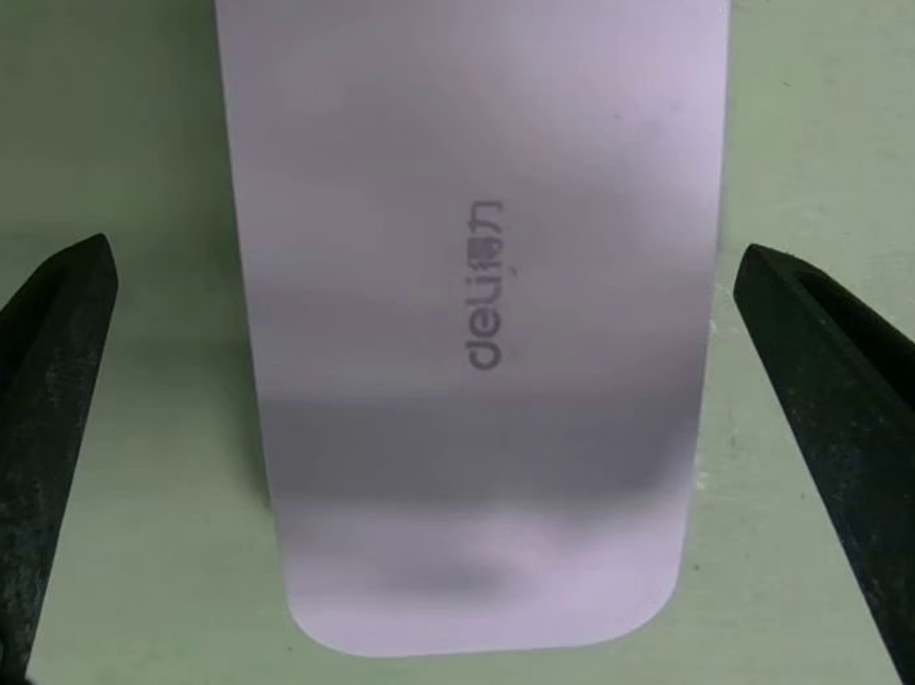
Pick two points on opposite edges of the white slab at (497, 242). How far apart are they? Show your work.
Physical size ≈ 5.9 cm
Edge pixels: (240, 242), (716, 242)
Size in the image = 716 - 240 = 476 px
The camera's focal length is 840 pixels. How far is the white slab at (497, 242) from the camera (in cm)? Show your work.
Depth = focal length * physical size / size in the image = 840 * 5.9 / 476 = 10.4 cm
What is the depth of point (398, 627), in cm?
13.0
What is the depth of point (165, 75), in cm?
12.7
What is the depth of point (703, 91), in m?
0.100
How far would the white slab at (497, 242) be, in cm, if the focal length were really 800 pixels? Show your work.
Depth = focal length * physical size / size in the image = 800 * 5.9 / 476 = 9.9 cm
